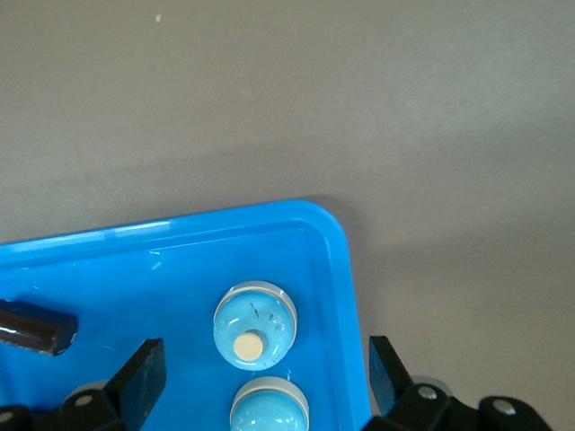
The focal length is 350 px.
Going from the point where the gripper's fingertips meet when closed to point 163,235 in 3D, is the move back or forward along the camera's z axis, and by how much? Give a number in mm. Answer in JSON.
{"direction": "forward", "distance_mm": 76}

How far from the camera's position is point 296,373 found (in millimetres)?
284

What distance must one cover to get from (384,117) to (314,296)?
0.146 m

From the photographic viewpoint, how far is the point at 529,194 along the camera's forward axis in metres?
0.255

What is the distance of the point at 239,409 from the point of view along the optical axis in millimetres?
268

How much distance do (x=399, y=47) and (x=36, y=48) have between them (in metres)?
0.269

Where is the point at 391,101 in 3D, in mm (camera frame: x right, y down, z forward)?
(74, -84, 251)

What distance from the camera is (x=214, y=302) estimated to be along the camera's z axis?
279mm

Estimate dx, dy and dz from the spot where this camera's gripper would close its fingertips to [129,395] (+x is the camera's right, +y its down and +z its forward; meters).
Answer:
(-0.043, 0.001, -0.047)

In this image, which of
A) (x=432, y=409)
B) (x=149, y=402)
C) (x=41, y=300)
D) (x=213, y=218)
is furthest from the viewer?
(x=41, y=300)

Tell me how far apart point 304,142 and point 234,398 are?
21.8 cm

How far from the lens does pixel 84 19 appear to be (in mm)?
254

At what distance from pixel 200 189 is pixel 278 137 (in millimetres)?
72

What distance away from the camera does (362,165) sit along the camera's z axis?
258mm

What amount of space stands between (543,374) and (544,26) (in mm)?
261

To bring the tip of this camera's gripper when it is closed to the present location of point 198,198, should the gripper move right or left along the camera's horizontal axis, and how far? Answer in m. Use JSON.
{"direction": "left", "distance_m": 0.060}

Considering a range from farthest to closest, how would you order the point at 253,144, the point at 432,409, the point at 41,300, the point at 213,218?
the point at 41,300, the point at 253,144, the point at 213,218, the point at 432,409

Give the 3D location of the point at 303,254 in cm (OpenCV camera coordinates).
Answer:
(1.0, 2.9, 26.8)

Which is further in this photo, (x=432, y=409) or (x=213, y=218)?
(x=213, y=218)

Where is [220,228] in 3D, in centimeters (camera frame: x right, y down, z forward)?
(-4.7, 0.8, 23.8)

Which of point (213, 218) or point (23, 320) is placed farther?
point (23, 320)

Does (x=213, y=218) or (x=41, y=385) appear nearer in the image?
(x=213, y=218)

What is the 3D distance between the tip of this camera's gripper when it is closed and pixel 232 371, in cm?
14.6

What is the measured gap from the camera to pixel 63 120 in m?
0.266

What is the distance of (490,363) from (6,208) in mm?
409

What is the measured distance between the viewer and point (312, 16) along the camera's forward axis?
246 mm

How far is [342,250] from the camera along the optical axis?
0.238 meters
